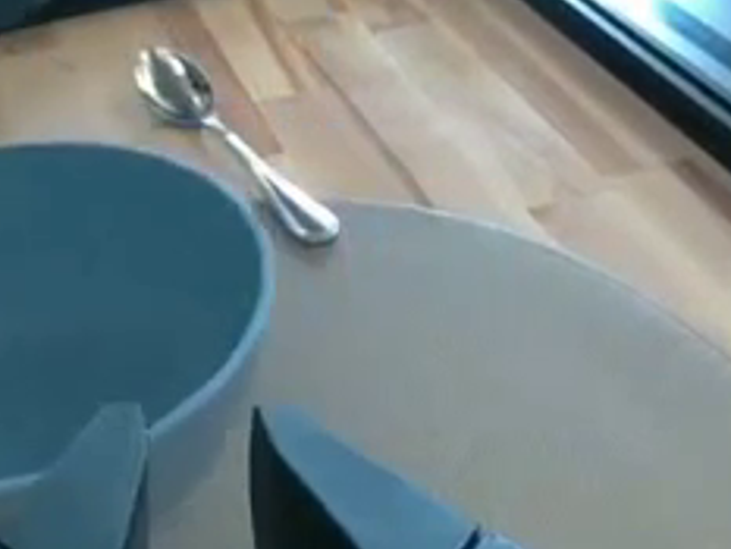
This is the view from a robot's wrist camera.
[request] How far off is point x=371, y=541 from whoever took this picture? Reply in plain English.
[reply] Point x=371, y=541 sits about 7.6 cm away.
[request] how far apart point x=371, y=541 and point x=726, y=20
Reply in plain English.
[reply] My estimate is 249.7 cm.
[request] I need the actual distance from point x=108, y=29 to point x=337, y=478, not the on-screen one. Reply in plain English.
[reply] About 59.3 cm, straight-line.
